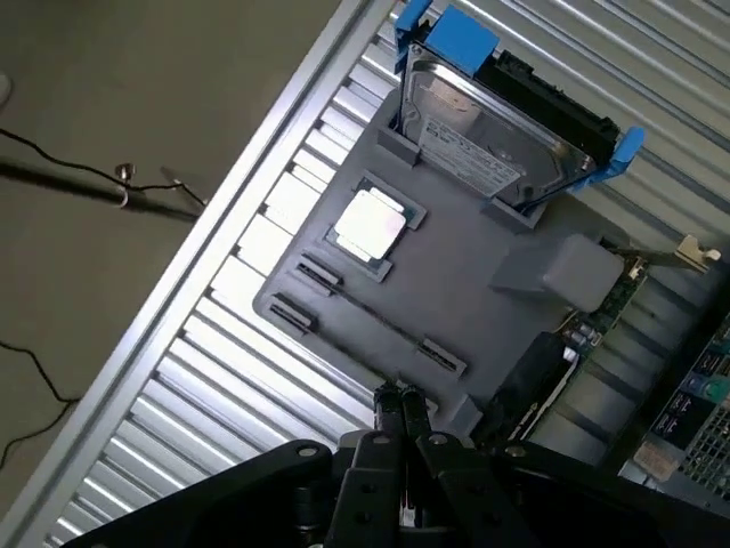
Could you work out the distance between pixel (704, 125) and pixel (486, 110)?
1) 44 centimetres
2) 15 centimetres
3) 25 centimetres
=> 3)
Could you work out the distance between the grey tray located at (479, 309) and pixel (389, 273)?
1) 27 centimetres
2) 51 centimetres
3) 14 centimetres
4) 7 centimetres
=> 4)
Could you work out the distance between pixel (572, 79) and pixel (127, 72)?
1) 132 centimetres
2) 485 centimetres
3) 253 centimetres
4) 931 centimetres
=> 1)
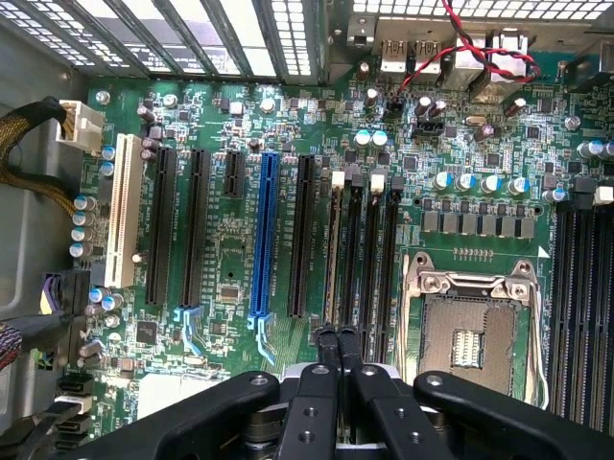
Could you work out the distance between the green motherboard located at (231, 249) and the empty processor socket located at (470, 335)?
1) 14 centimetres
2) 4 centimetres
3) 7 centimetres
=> 1)
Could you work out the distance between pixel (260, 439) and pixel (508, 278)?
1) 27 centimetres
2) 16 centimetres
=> 2)
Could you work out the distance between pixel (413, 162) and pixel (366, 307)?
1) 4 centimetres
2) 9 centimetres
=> 2)
